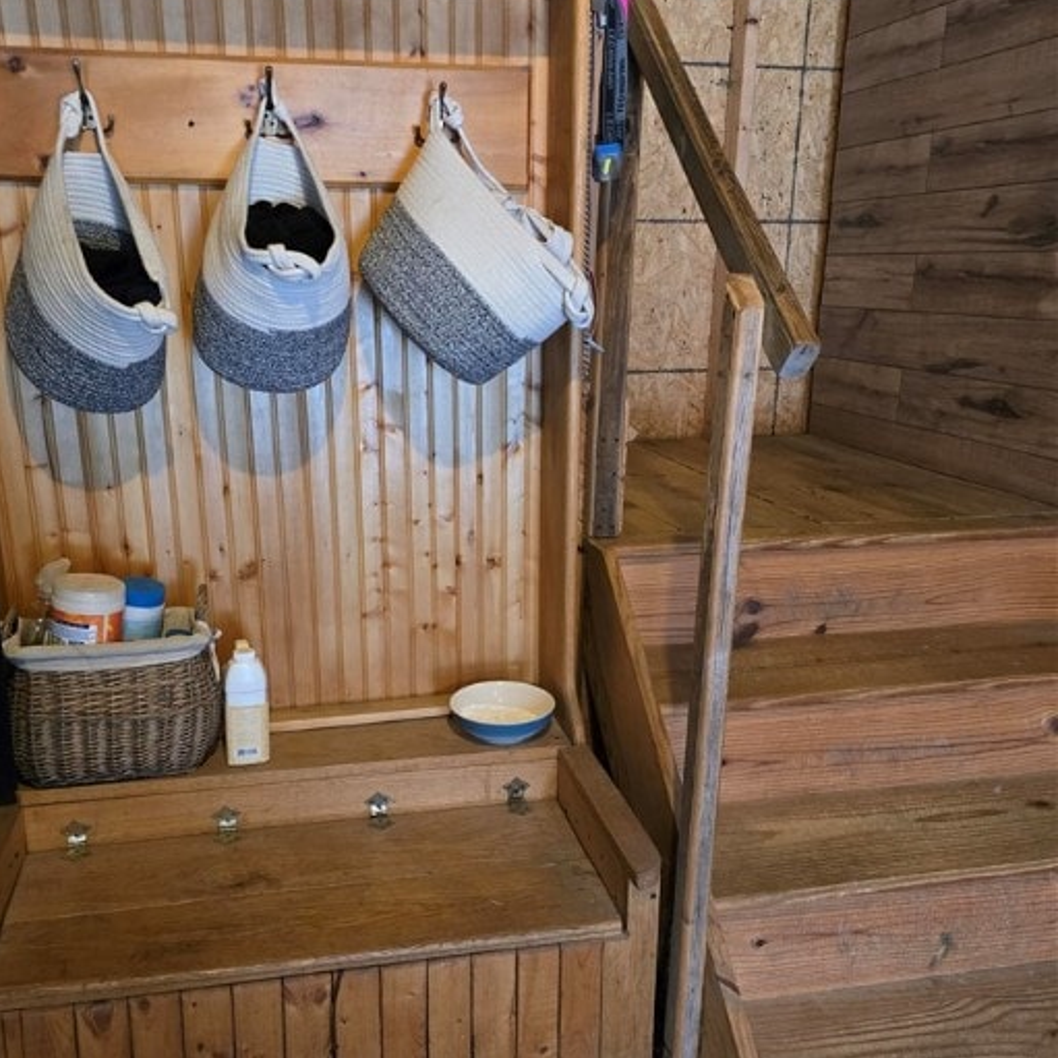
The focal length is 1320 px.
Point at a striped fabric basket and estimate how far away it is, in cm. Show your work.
Location: (471, 261)
Edge pixels: (433, 100), (522, 357)
Size in pixels = sqrt((522 - 433)^2 + (357 - 100)^2) = 272 px
Real size: about 38.7 cm
Depth = focal length * real size / size in pixels = 1320 * 38.7 / 272 = 187.8 cm
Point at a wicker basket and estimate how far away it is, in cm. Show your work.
Location: (112, 709)
Edge pixels: (11, 721), (220, 696)
Size in pixels = sqrt((220 - 11)^2 + (721 - 696)^2) = 210 px
Real size: about 31.4 cm
Depth = focal length * real size / size in pixels = 1320 * 31.4 / 210 = 197.4 cm
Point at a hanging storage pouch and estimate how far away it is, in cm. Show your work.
Location: (90, 280)
Edge pixels: (73, 94), (102, 413)
Size in pixels = sqrt((102 - 73)^2 + (413 - 94)^2) = 320 px
Real size: about 44.0 cm
Depth = focal length * real size / size in pixels = 1320 * 44.0 / 320 = 181.5 cm
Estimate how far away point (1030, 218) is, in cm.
268.4
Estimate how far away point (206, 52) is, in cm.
192.7
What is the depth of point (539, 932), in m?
1.812
